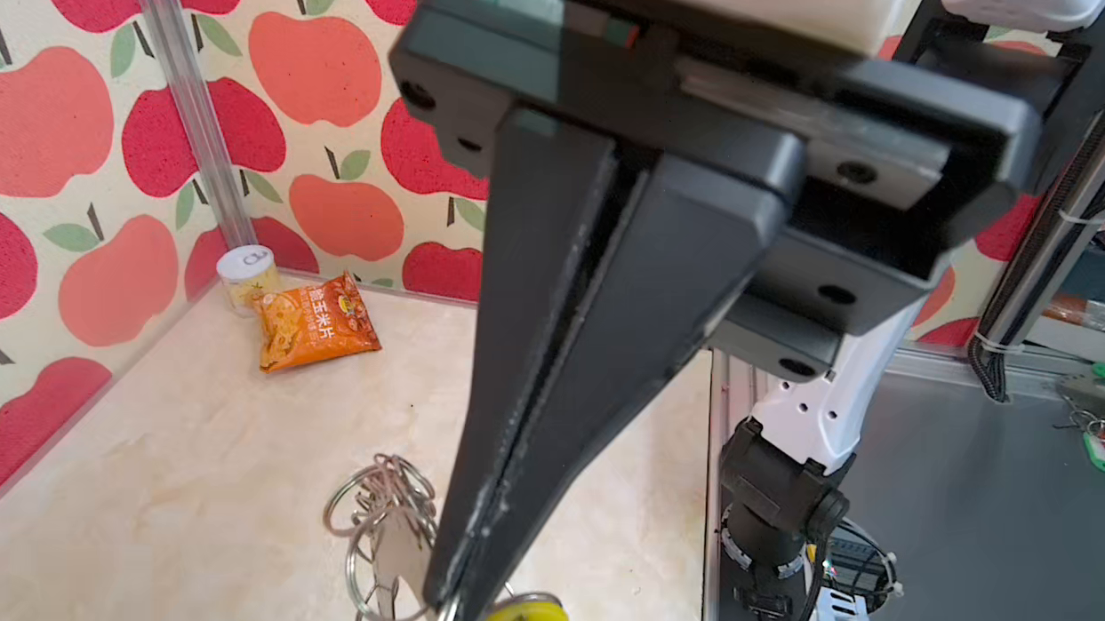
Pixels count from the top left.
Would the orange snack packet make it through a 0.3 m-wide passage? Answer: yes
